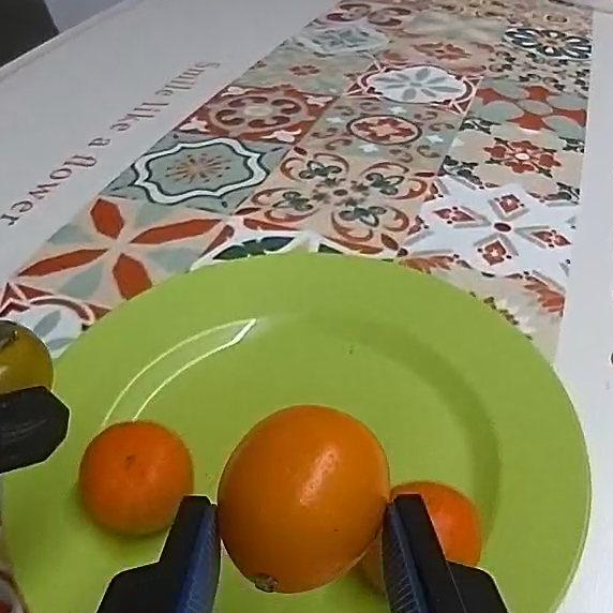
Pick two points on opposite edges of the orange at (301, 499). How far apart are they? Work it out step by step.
Actual size ≈ 3.6 cm
Edge pixels: (272, 591), (330, 409)
Size in the image = √((330 − 272)² + (591 − 409)²) = 191 px
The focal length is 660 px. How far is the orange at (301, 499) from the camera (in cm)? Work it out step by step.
Depth = focal length × actual size ÷ size in the image = 660 × 3.6 ÷ 191 = 12.4 cm
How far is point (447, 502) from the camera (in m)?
0.197
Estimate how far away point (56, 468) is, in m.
0.238
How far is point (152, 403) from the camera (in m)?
0.272
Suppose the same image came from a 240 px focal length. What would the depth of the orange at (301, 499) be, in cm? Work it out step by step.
Depth = focal length × actual size ÷ size in the image = 240 × 3.6 ÷ 191 = 4.5 cm
